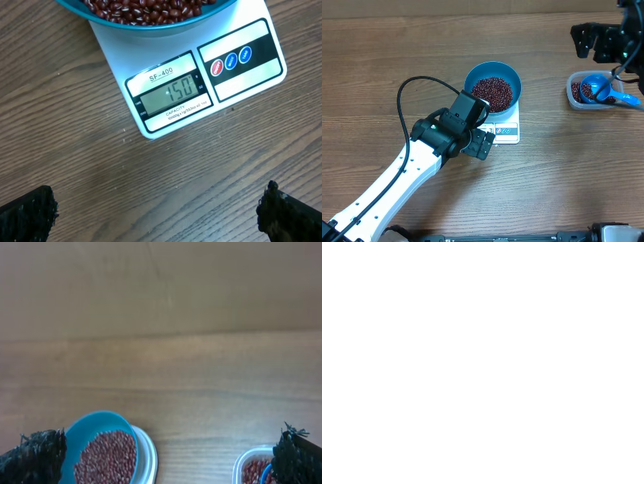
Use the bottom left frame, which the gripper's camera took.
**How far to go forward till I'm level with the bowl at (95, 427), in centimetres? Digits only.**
26.1

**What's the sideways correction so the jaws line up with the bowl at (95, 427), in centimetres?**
15.6 left

